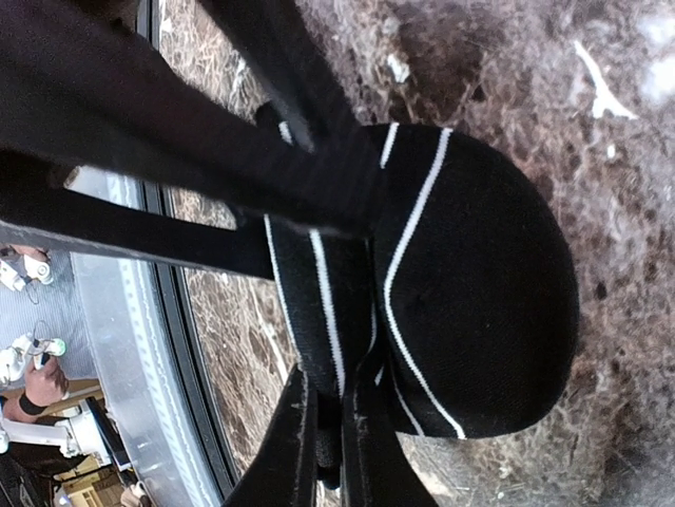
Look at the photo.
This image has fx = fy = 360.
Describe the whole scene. A black fabric item with thin white stripes, which looks like a folded sock, lies on a brown marble-patterned surface with black gripper parts reaching over it. At the lower left, past the edge of the surface, there is a cluttered background with a person's hand and some white equipment.
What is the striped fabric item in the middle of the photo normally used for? Wearing on a foot, as it looks like a sock
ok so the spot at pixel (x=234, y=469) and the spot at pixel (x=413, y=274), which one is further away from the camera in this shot spot at pixel (x=234, y=469)
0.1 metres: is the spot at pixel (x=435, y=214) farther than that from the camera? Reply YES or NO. NO
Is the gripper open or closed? Mostly closed, around the fabric
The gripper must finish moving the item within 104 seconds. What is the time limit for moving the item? 104 seconds
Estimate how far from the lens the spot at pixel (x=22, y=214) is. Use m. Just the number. 0.055
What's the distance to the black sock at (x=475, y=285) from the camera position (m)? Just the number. 0.066
